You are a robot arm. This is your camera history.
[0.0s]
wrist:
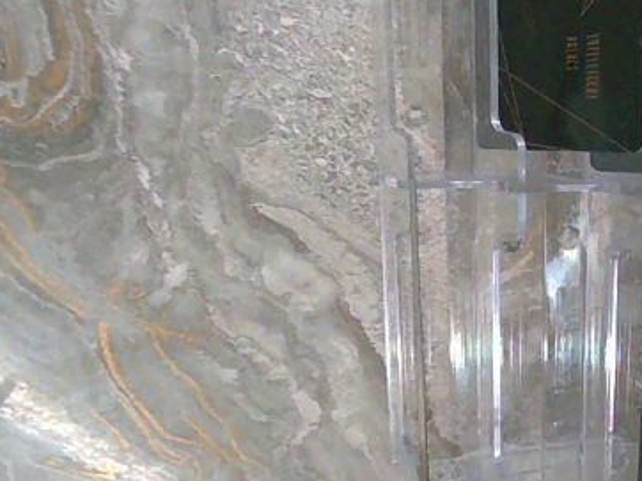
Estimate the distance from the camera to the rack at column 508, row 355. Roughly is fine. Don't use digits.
Twenty-three centimetres.
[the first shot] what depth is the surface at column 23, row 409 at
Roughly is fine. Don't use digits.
Twenty-three centimetres.
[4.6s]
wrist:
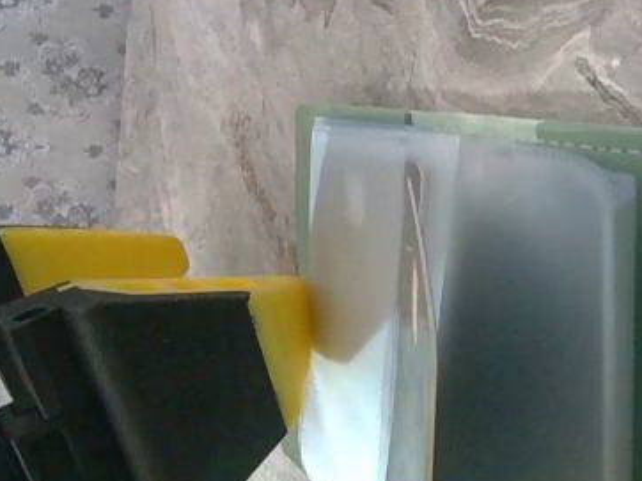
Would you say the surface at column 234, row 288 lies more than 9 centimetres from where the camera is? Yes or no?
Yes.
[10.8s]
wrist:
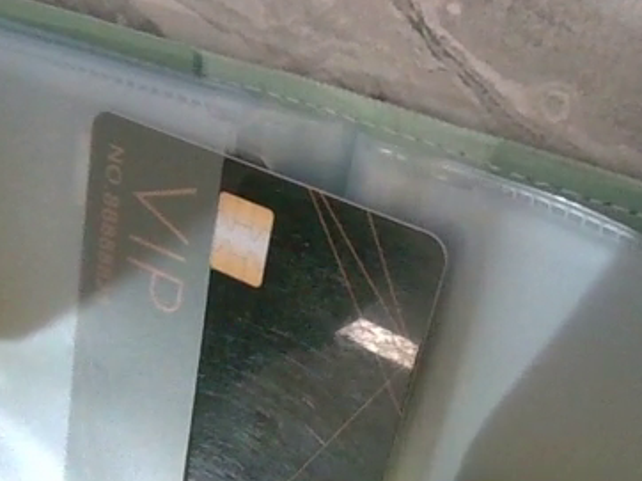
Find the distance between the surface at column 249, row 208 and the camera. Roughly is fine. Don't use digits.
Ten centimetres.
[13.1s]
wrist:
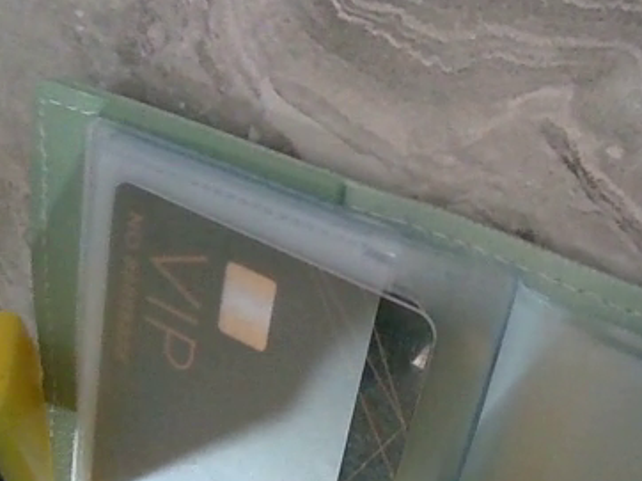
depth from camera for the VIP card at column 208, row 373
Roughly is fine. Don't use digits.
Eleven centimetres.
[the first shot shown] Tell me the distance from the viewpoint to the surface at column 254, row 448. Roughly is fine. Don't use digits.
Twenty-three centimetres.
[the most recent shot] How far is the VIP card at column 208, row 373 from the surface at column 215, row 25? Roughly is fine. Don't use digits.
Five centimetres.
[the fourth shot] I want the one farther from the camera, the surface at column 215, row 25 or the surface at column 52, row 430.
The surface at column 52, row 430.
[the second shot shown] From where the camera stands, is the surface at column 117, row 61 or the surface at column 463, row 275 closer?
The surface at column 463, row 275.
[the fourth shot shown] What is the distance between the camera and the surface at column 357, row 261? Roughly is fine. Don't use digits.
Nine centimetres.
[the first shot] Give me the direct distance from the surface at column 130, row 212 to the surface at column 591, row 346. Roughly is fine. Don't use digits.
Sixteen centimetres.
